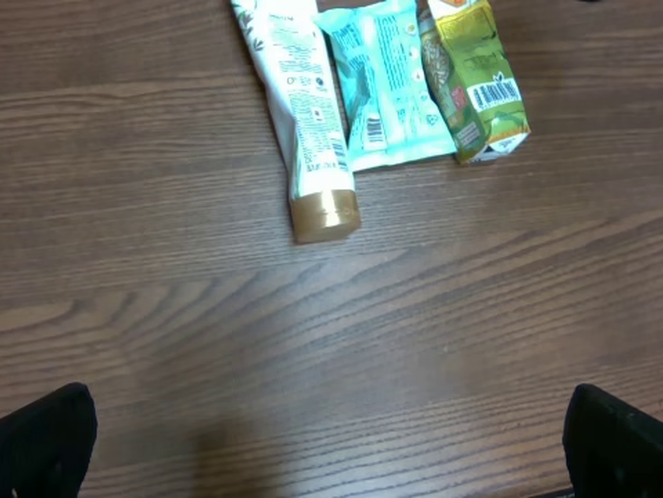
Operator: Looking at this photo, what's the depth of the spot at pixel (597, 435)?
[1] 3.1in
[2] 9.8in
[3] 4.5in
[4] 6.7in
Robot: 1
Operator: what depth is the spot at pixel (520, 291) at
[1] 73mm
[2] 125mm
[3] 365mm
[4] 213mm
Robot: 3
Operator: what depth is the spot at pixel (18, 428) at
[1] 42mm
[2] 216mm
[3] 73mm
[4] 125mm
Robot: 3
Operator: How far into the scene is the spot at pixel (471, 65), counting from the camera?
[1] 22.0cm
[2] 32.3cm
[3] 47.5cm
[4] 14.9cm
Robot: 2
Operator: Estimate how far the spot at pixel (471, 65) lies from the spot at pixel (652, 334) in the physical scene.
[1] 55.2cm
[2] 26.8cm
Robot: 2
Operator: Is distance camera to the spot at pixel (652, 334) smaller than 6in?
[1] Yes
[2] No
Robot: 2
